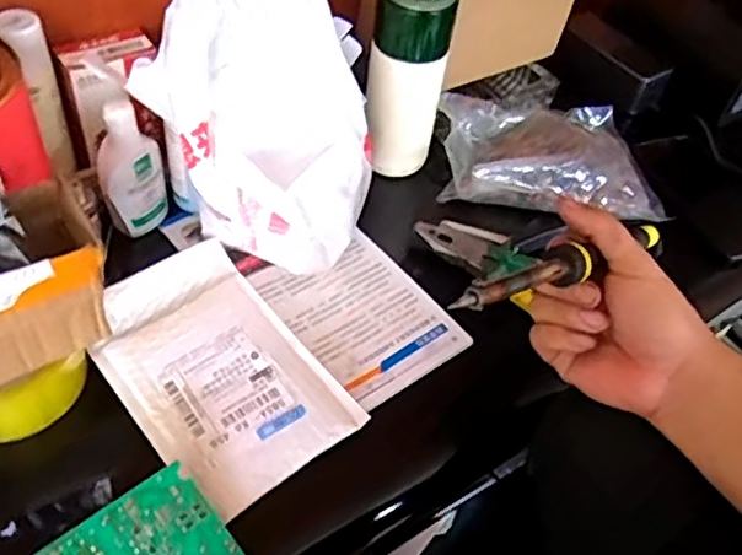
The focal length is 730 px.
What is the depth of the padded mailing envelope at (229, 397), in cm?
51.6
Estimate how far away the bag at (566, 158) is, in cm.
70.0
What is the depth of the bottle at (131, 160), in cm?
58.2
